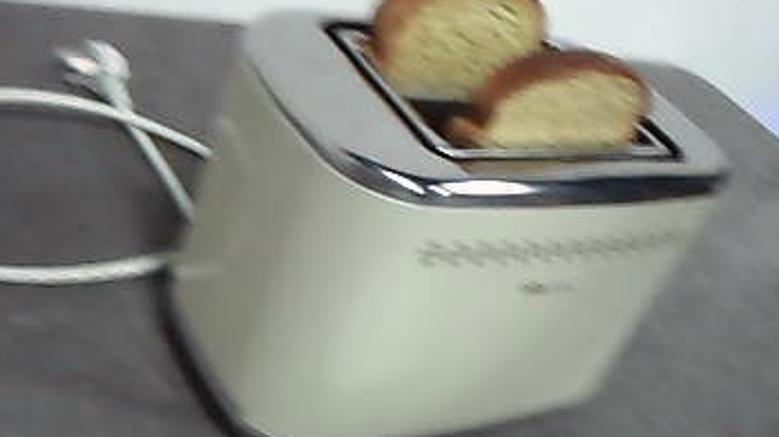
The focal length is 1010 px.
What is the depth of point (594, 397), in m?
0.64
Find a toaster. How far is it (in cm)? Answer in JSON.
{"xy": [387, 284], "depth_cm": 42.9}
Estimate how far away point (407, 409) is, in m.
0.50
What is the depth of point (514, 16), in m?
0.50
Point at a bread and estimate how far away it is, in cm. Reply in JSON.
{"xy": [447, 30], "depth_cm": 48.4}
